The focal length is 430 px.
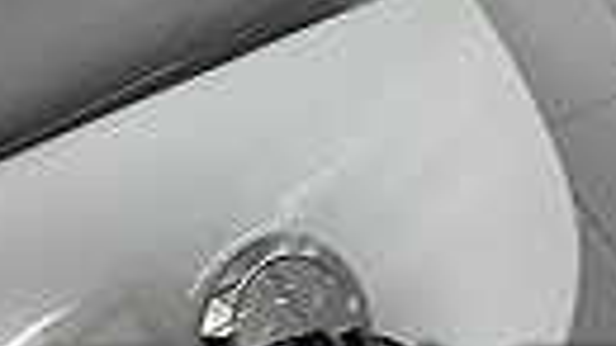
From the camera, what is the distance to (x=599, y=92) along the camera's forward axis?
0.899 ft

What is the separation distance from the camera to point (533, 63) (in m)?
0.29

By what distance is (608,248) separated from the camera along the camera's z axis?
0.32 meters

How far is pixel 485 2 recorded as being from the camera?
0.29 meters

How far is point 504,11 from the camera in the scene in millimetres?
285

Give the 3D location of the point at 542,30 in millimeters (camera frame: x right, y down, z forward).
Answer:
(147, -89, 276)

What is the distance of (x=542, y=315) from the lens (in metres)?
0.20

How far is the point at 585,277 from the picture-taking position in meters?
0.34

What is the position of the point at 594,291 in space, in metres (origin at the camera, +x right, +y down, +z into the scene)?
(0.221, 0.092, 0.338)

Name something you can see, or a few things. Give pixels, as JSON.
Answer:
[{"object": "chrome button", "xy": [281, 300]}]

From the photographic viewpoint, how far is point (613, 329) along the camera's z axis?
0.34m
